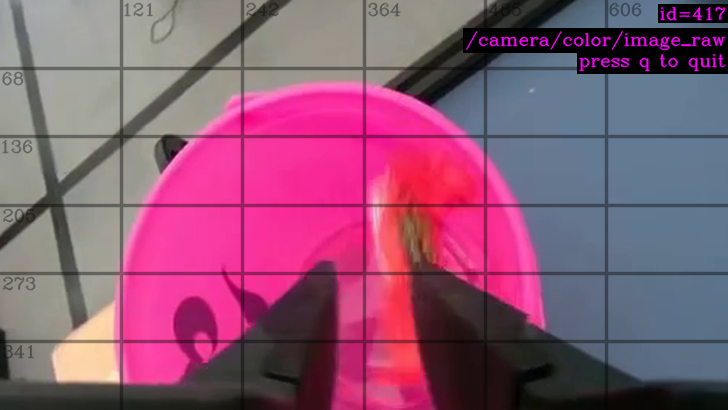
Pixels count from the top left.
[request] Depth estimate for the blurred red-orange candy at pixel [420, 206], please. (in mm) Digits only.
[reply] 174
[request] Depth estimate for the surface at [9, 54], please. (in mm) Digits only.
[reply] 2090
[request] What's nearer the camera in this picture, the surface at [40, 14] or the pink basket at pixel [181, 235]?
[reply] pink basket at pixel [181, 235]
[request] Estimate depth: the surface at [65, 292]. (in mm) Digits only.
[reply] 1529
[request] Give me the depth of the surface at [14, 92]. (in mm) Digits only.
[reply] 1991
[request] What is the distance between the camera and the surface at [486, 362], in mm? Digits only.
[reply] 67
